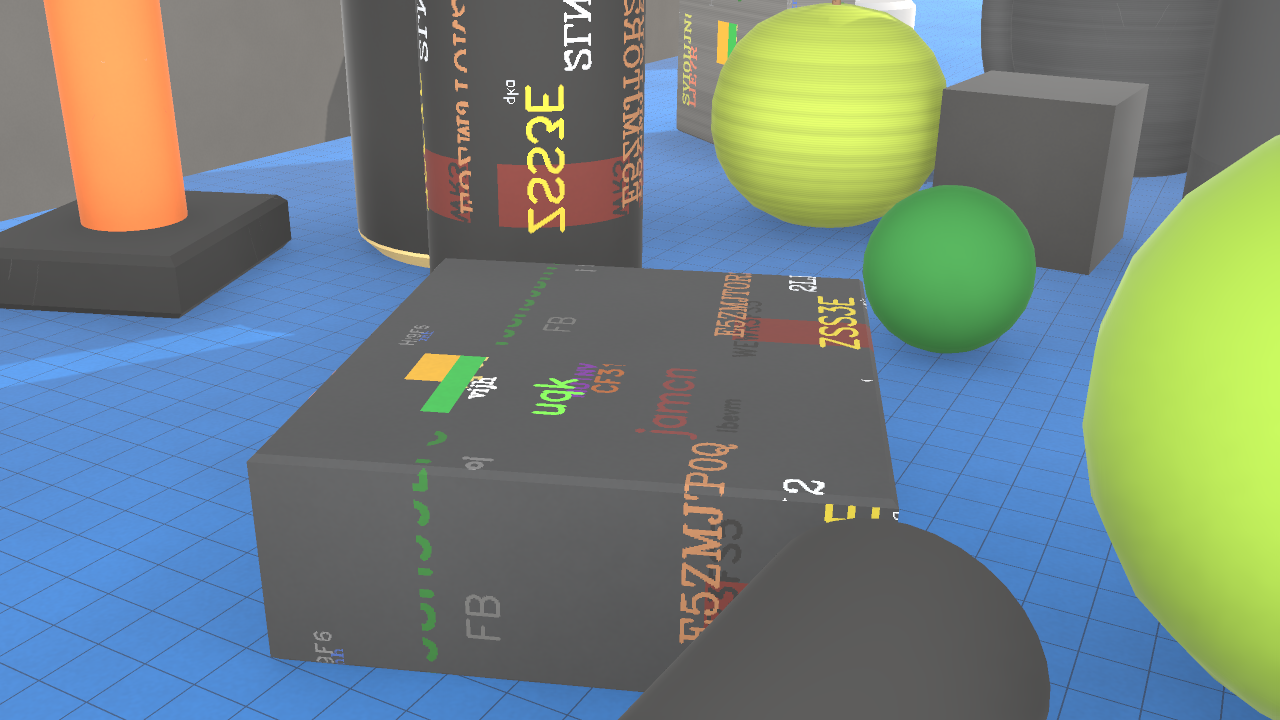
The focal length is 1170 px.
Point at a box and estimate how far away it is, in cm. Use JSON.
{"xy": [564, 468], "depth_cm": 13.8}
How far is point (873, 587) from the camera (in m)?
0.11
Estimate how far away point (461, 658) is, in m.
0.15
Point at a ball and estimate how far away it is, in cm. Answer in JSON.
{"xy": [949, 269], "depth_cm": 23.5}
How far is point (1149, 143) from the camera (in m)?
0.42
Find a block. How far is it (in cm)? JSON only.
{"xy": [1047, 156], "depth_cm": 30.7}
